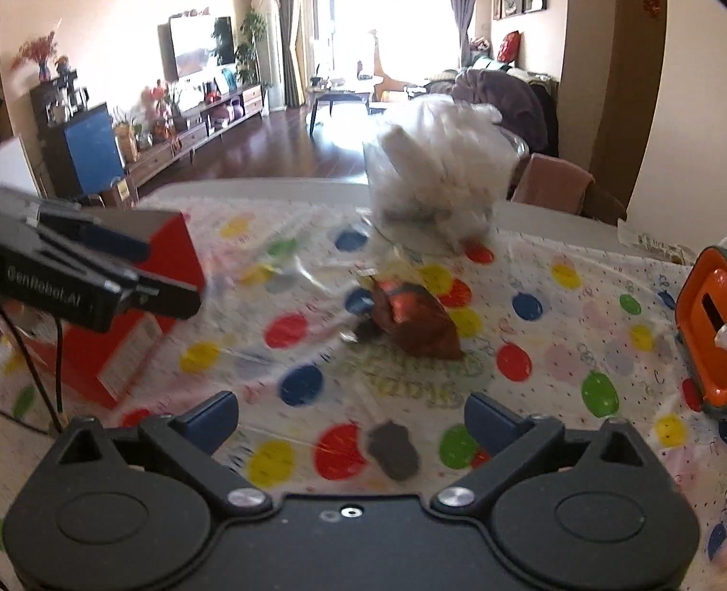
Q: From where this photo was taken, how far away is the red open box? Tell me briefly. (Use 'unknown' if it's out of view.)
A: The red open box sits 31.0 centimetres from the camera.
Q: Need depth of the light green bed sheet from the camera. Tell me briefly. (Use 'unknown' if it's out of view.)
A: unknown
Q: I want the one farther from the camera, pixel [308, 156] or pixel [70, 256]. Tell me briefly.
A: Between pixel [308, 156] and pixel [70, 256], the object deeper in the scene is pixel [308, 156].
